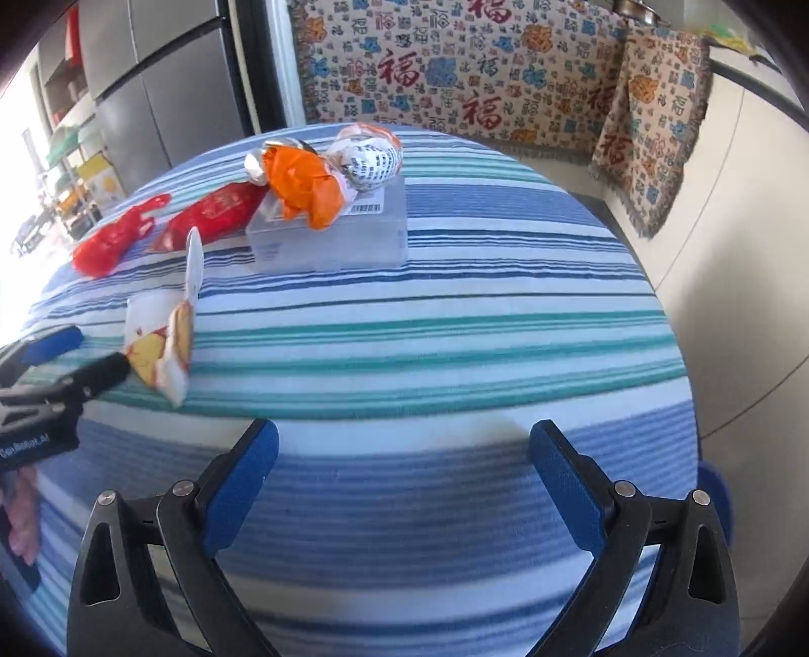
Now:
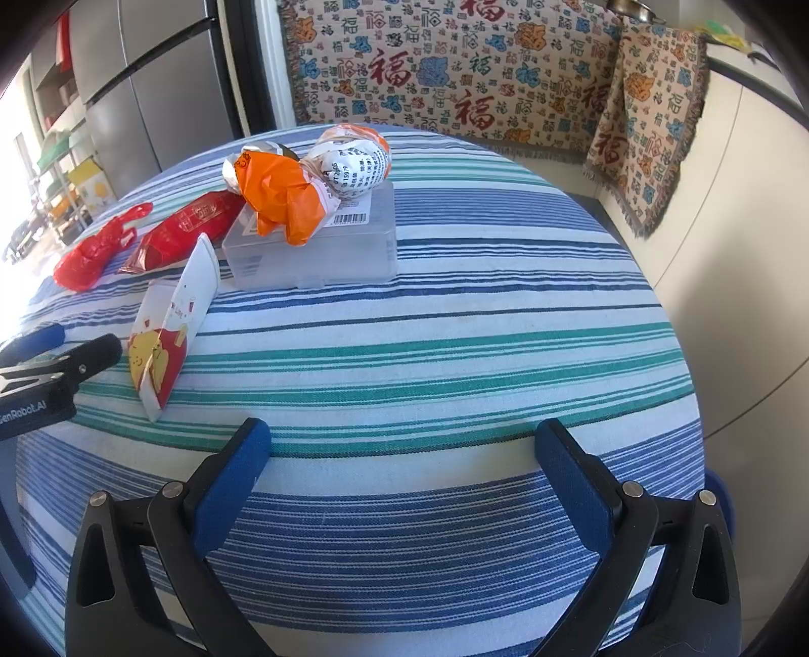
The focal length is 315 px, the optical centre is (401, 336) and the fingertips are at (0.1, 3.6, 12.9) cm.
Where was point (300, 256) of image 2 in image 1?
[318, 242]
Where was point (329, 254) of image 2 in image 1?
[345, 241]
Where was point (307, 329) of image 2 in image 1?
[324, 308]
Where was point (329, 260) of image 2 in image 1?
[346, 246]
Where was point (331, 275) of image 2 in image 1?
[346, 260]
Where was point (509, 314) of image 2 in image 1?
[510, 297]
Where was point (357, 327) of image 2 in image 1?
[370, 306]
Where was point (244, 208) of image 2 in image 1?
[265, 198]
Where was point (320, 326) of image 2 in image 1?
[336, 305]
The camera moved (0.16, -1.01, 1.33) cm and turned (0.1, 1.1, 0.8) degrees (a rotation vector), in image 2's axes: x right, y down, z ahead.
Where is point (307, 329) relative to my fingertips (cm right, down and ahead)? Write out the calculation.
Match in image 1: (324, 308)
Lens distortion: too large to triangulate
Depth ≈ 13.7 cm
Right of the camera ≈ -4.3 cm
Down from the camera ≈ -0.3 cm
From the fingertips = (right, down, depth) − fingertips = (-4.3, -0.3, 13.7) − (0.1, 3.6, 12.9) = (-4.4, -3.9, 0.8) cm
Between the fingers? no
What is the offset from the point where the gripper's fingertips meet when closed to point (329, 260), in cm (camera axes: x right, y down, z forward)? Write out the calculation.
Match in image 1: (346, 246)
Lens distortion: too large to triangulate
Depth ≈ 13.9 cm
Right of the camera ≈ -3.3 cm
Down from the camera ≈ -3.5 cm
From the fingertips = (right, down, depth) − fingertips = (-3.3, -3.5, 13.9) − (0.1, 3.6, 12.9) = (-3.4, -7.1, 1.0) cm
Between the fingers? no
